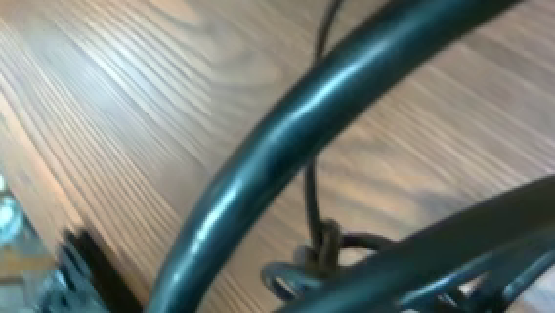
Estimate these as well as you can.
* **lens-to-spot at (6, 38) distance:** 57.7 centimetres
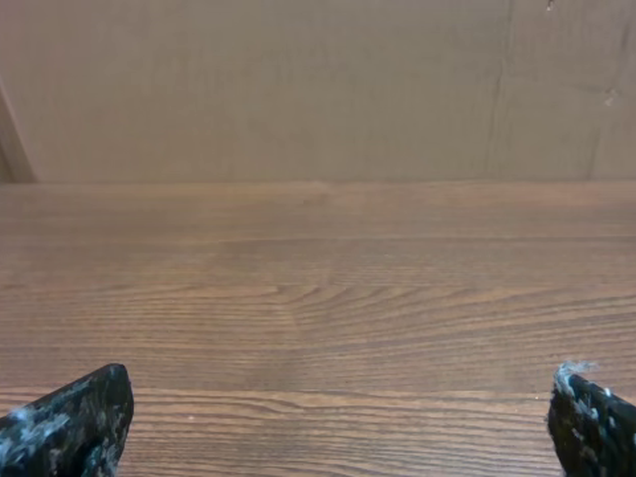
* **lens-to-spot at (366, 257) distance:** 44.6 centimetres
